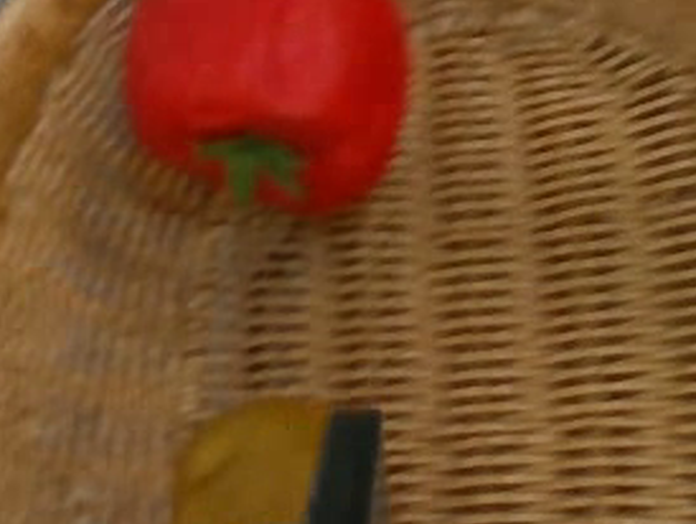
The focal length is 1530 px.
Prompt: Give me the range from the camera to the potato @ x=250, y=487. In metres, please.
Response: 0.341 m.

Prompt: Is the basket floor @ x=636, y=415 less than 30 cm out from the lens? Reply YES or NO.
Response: NO.

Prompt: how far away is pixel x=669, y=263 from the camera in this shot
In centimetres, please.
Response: 40.1 cm.

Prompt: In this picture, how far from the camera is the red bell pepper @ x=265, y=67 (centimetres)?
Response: 37.9 cm.

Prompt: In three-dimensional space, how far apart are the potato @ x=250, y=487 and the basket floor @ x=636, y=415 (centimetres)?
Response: 10.5 cm.

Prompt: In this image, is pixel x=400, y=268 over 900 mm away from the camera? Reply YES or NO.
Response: NO.

